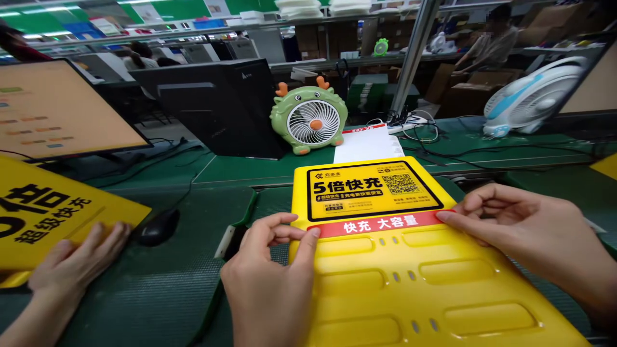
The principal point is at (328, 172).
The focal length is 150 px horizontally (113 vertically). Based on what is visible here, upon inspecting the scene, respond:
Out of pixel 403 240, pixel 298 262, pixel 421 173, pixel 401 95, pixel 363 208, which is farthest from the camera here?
pixel 401 95

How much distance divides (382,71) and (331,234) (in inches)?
104.56

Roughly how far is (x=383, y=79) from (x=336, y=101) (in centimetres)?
184.4

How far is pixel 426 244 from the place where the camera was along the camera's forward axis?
0.559 ft

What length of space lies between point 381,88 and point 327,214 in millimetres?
2162

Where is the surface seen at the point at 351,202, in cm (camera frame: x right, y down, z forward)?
(3.3, 5.7, 22.3)

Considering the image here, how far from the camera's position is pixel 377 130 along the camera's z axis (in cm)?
63.7

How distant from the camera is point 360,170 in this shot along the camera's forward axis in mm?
274

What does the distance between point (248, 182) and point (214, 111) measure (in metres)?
0.296

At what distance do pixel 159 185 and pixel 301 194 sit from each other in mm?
556

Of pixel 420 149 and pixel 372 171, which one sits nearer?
pixel 372 171

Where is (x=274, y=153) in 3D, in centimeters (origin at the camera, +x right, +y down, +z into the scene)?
(-19.6, -9.3, 56.5)

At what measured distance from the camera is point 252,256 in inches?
4.74

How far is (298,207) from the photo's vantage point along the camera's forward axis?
8.94 inches

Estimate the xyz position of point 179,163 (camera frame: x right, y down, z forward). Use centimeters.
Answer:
(-57.1, -5.0, 59.4)

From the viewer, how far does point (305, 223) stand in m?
0.204

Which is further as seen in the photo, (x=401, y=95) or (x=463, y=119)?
(x=463, y=119)

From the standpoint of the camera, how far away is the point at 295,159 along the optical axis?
1.923 feet

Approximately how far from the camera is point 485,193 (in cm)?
16.7

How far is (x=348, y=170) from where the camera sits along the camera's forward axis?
27.7 cm

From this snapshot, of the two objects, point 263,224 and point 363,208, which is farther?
point 363,208

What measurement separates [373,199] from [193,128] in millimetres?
639

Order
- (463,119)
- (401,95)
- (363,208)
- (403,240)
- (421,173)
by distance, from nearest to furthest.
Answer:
1. (403,240)
2. (363,208)
3. (421,173)
4. (401,95)
5. (463,119)
